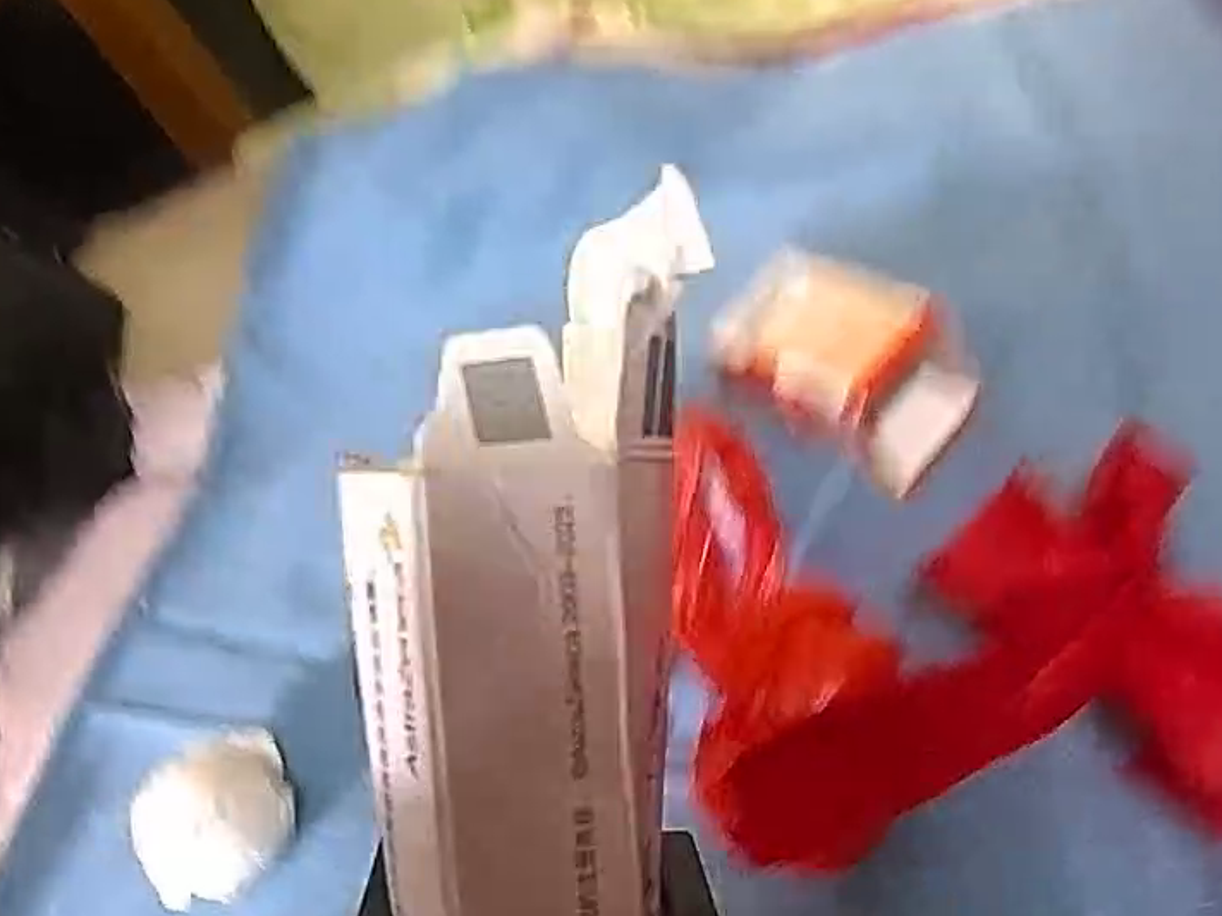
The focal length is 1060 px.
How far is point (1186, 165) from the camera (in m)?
0.357
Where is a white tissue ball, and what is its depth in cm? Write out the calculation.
Location: (215, 812)
Endpoints: (182, 753), (247, 883)
Apparent size = sqrt((247 - 182)^2 + (883 - 753)^2) = 145 px
Real size ≈ 5.2 cm
Distance from the camera = focal length * real size / apparent size = 1060 * 5.2 / 145 = 38.0 cm
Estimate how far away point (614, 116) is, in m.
0.610
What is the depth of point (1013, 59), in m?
0.487
